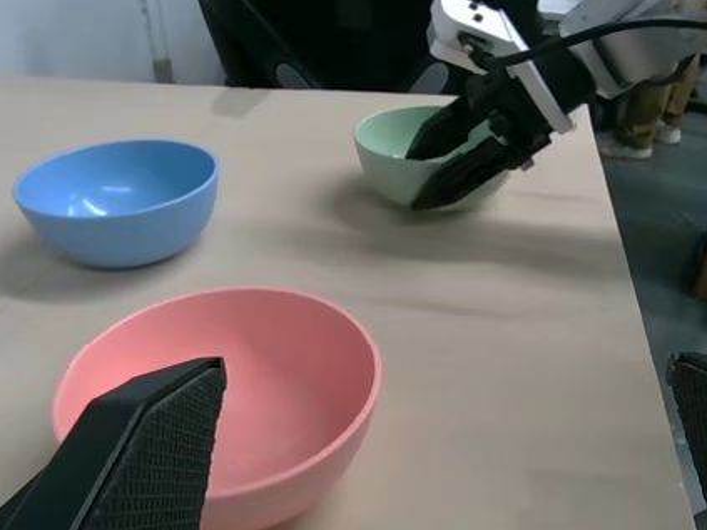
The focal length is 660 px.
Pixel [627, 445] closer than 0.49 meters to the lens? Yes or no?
Yes

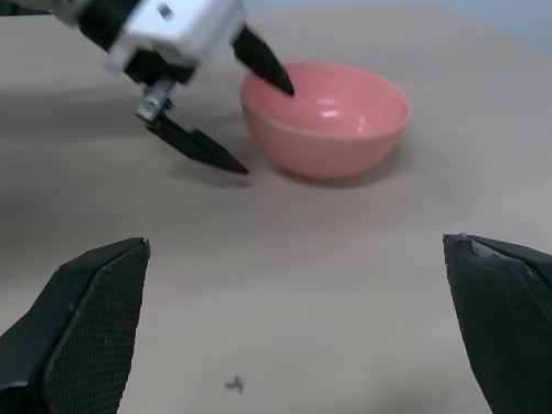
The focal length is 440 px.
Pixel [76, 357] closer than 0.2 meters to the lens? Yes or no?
Yes

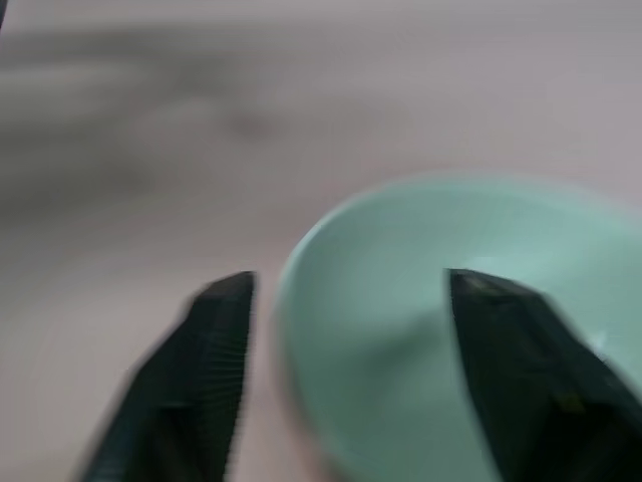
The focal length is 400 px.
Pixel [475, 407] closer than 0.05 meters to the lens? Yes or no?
No

